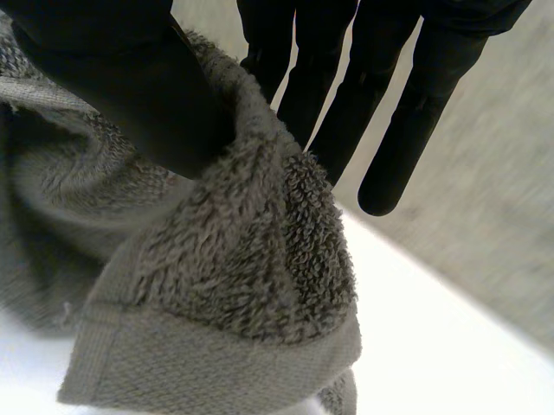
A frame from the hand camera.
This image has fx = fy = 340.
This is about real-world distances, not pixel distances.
distance between the point at (x=380, y=399) and the point at (x=421, y=274): 0.340 meters
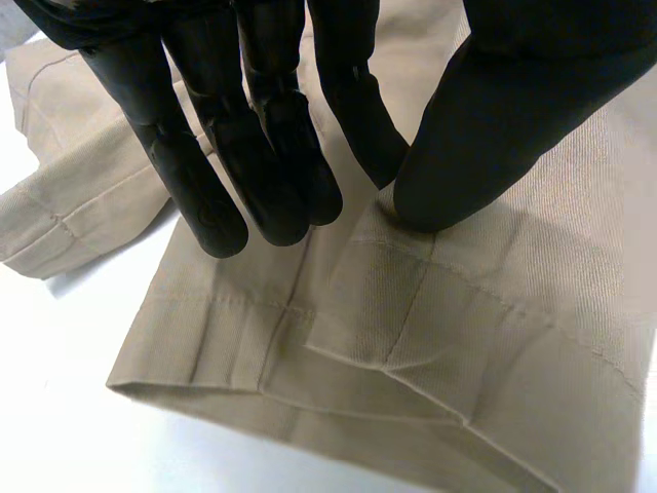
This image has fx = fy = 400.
distance between the point at (x=26, y=332) and the point at (x=20, y=452): 0.064 meters
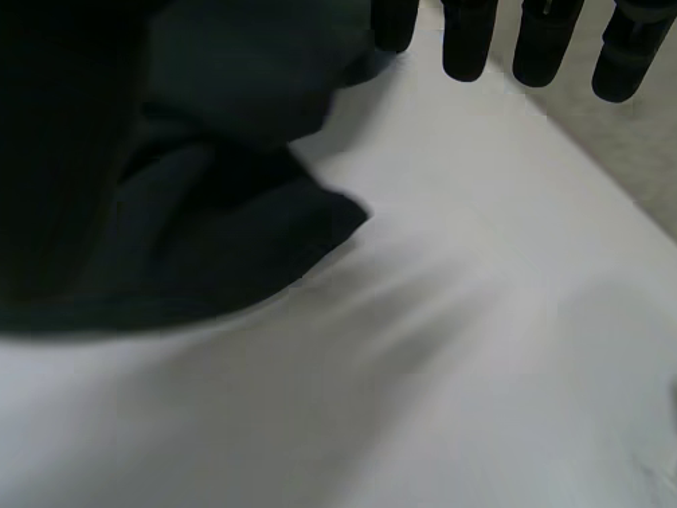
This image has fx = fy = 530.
distance between the point at (x=308, y=293) and the point at (x=98, y=347): 0.094 meters
